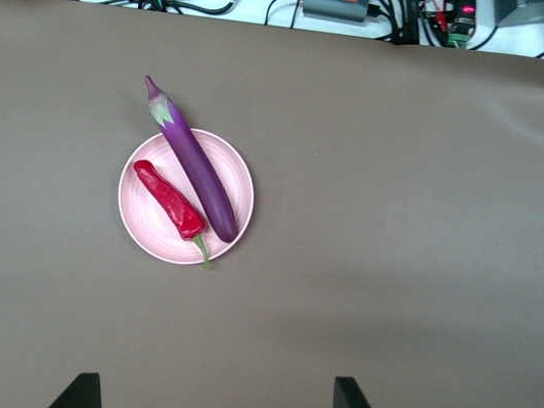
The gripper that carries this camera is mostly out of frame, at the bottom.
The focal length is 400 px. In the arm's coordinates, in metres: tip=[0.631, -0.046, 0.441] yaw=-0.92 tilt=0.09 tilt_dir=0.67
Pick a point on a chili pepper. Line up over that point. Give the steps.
Chili pepper: at (169, 201)
Where the gripper would land: (237, 291)
Offset right in the image ≈ -0.094 m
Offset up in the image ≈ 0.133 m
Image right, in the arm's axes = (cos(yaw), sin(yaw)) = (cos(-0.92), sin(-0.92)) = (0.606, -0.796)
Image up, in the arm's axes = (-sin(yaw), cos(yaw)) = (0.796, 0.606)
Move = offset right × image right + offset up × image up = -0.094 × (0.606, -0.796) + 0.133 × (0.796, 0.606) = (0.049, 0.155) m
Goal = tip + move = (0.631, -0.046) + (0.049, 0.155) = (0.680, 0.109) m
Distance to move = √(0.049² + 0.155²) = 0.163 m
Lined up already (within 0.02 m)? 0.163 ≥ 0.02, so no
